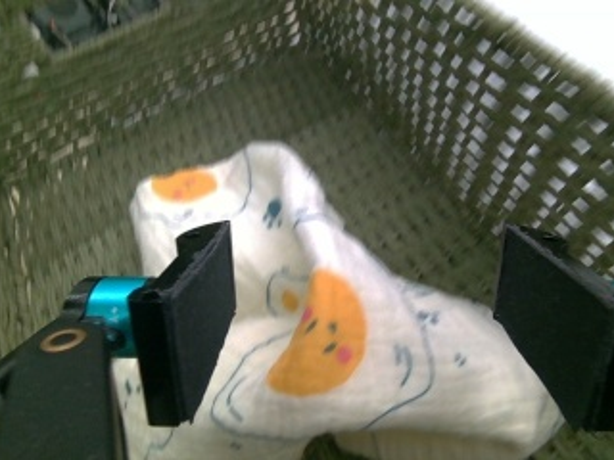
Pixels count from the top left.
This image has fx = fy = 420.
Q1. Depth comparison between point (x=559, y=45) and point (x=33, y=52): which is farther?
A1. Point (x=559, y=45)

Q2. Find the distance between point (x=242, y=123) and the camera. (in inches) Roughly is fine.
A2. About 12 inches

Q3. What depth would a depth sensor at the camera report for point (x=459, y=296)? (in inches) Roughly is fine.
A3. About 8 inches

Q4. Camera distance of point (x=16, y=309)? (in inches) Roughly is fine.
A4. About 10 inches

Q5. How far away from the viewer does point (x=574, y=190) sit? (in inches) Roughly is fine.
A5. About 6 inches

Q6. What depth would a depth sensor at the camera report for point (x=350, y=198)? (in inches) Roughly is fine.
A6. About 10 inches

